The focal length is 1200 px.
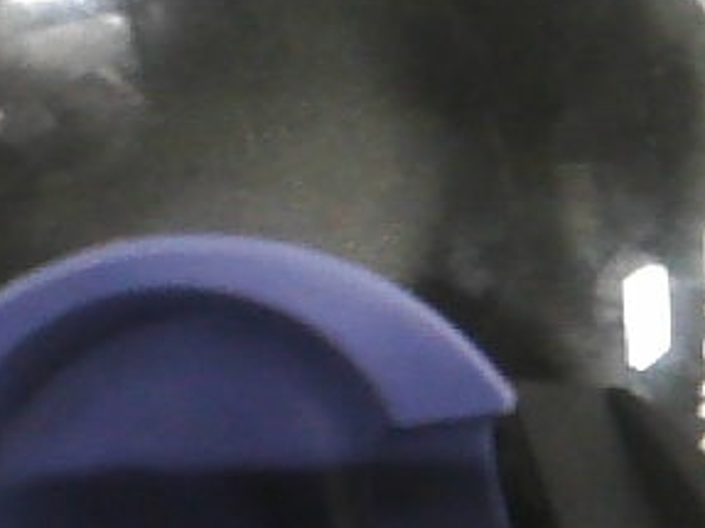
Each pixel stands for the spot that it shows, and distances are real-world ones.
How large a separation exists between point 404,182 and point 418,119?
0.45 inches

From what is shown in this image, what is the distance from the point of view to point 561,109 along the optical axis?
21.1 cm

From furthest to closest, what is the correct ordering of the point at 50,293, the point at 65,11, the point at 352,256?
the point at 352,256 → the point at 65,11 → the point at 50,293

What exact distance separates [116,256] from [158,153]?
0.389 feet

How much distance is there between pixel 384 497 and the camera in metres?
0.093

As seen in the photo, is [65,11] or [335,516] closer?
[335,516]

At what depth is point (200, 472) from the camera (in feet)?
0.300

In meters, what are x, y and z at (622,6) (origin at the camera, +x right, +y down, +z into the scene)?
(0.045, -0.043, 0.208)

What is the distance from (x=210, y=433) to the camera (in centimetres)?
9.1

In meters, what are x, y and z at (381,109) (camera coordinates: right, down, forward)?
(0.005, -0.027, 0.211)

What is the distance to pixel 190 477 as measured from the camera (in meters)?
0.091

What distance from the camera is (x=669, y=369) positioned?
0.699ft

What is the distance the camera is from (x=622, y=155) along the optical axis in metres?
0.212

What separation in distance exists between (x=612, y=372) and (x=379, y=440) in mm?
128

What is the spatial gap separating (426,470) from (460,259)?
0.123 meters

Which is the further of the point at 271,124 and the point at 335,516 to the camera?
the point at 271,124

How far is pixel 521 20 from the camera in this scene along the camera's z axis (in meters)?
0.209

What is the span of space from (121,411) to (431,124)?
0.131m

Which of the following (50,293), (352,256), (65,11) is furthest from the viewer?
(352,256)

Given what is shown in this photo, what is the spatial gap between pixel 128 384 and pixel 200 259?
0.011 meters

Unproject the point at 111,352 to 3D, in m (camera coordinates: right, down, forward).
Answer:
(-0.018, 0.007, 0.090)

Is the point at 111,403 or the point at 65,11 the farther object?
the point at 65,11

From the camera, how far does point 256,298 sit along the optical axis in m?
0.090
